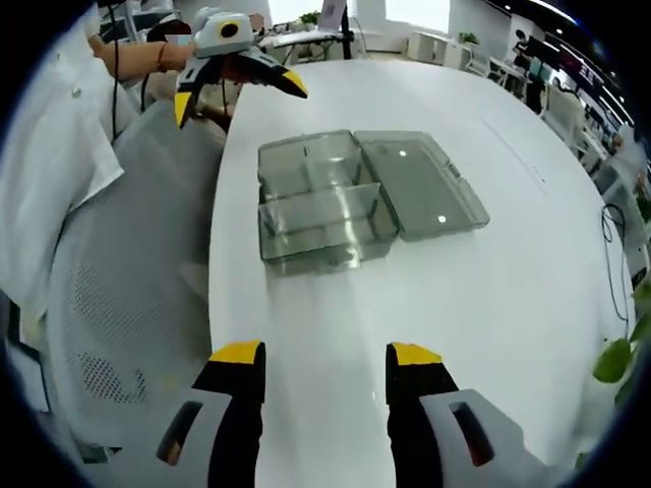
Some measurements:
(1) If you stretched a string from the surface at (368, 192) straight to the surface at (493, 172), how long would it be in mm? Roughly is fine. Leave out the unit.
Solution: 256
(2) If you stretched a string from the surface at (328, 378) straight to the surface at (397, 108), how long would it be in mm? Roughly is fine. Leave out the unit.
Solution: 459
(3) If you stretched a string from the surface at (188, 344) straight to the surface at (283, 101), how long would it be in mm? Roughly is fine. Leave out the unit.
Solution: 482
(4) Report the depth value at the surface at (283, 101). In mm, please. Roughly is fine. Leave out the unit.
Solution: 392
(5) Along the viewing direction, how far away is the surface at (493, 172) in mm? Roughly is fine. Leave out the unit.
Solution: 258
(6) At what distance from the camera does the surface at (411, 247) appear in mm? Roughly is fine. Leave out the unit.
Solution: 210
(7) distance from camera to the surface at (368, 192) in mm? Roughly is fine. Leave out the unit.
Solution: 192
